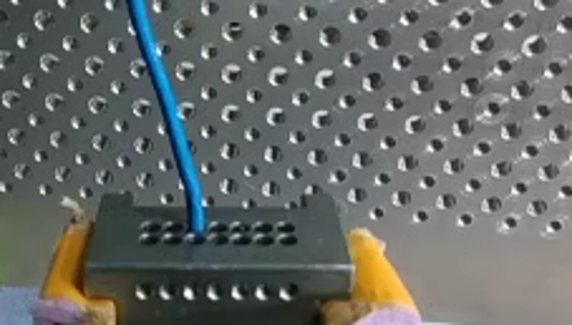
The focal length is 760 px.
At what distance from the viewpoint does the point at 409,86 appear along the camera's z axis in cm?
32.1

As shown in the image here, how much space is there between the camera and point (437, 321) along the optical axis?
39.5cm

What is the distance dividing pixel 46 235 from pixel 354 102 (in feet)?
0.552

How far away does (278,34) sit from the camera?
0.312m

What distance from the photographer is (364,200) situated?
35.4 centimetres

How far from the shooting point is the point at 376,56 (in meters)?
0.313

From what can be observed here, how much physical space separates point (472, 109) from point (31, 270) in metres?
0.232

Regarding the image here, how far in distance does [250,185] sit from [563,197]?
0.452ft

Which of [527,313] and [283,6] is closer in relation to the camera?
[283,6]

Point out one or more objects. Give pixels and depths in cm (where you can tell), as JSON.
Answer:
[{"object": "perforated table", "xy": [490, 6], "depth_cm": 30.0}, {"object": "blue cable", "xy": [160, 69]}, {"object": "grey connector", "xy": [212, 253]}]

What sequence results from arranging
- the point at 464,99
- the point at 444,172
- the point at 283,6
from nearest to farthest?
the point at 283,6 < the point at 464,99 < the point at 444,172

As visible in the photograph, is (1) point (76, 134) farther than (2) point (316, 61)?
Yes

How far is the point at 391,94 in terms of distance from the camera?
12.71 inches

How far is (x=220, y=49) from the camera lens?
1.025ft

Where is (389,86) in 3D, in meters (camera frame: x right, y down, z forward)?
(0.043, -0.032, 0.321)

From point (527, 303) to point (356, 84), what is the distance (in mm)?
149

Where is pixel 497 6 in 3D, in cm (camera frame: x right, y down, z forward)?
(8.1, -6.0, 30.0)

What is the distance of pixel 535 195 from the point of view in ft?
1.147
